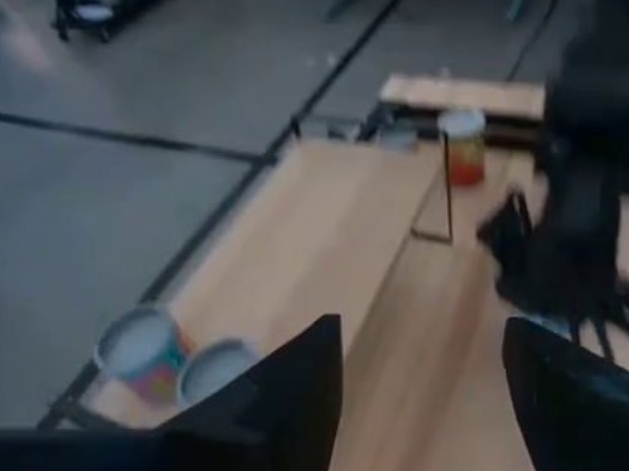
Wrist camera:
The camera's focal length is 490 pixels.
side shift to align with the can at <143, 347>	Left: 8.2 inches.
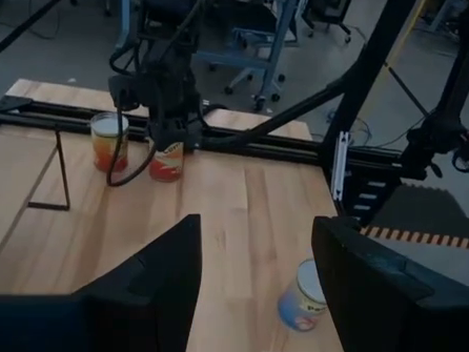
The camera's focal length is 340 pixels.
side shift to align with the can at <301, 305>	Right: 3.4 inches.
